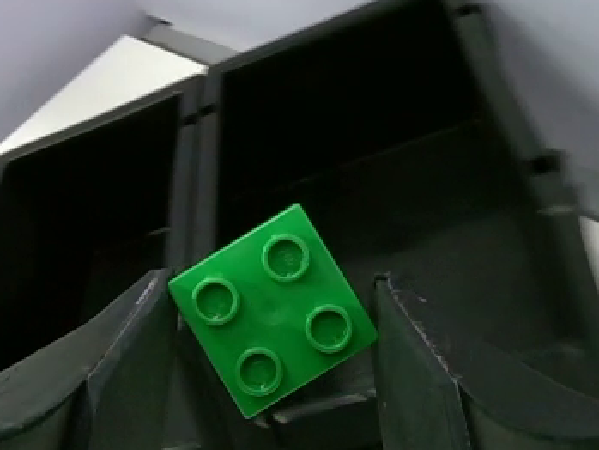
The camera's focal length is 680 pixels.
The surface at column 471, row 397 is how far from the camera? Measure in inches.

3.2 inches

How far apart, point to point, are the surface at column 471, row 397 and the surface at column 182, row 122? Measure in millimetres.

226 millimetres

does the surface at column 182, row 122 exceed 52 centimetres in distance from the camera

No

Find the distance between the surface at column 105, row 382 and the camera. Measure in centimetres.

9.0 centimetres

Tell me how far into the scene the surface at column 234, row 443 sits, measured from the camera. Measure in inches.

8.4 inches

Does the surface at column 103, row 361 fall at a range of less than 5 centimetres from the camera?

No

